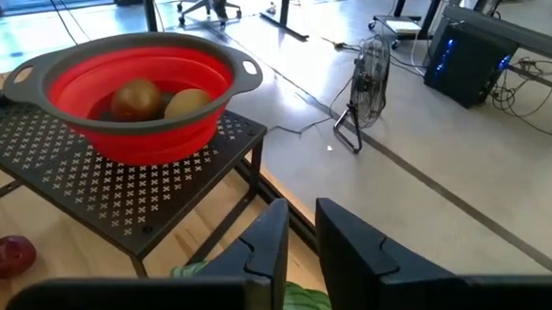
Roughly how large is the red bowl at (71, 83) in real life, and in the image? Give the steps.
Real span ≈ 18.7 cm
Edges: (11, 98), (229, 98)
Span in pixels = 229 - 11 = 218 px
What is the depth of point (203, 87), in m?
0.394
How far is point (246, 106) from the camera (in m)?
2.179
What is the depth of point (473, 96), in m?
2.407
